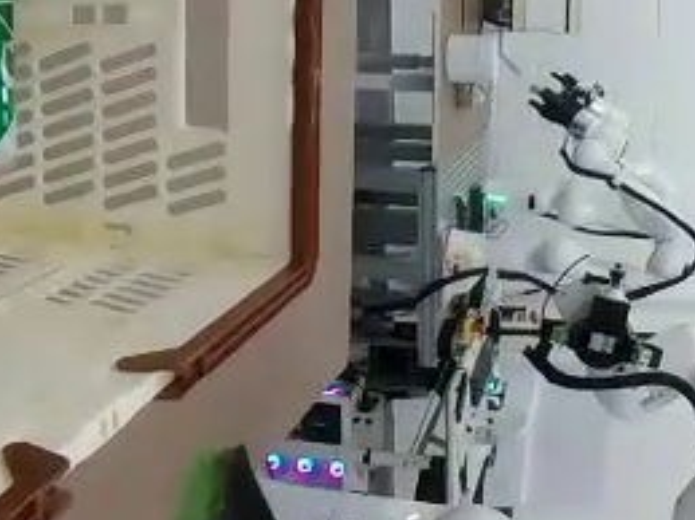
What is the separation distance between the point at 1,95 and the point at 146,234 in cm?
9.9

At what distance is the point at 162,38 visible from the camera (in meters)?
0.453

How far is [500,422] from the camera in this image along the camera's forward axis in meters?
3.233

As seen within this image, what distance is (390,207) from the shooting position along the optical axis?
3047 millimetres

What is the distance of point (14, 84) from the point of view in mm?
482

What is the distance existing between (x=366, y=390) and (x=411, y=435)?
0.354 metres

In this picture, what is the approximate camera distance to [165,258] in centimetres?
46.3

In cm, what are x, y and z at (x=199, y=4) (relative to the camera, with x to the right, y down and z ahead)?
(-7.1, -11.9, 44.3)

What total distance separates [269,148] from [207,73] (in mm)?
47

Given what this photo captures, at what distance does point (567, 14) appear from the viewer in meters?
3.052

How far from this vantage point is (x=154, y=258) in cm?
46.3

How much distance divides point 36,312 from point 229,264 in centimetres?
10.2

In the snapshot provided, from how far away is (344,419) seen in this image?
121.76 inches

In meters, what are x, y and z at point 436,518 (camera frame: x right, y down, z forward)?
(0.104, 0.318, 1.158)

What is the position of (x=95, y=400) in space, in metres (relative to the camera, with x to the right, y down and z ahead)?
(-0.081, 0.045, 0.302)

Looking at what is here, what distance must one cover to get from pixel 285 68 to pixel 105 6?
101mm

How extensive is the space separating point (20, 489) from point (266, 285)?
0.194 m

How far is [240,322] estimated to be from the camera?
1.235 ft
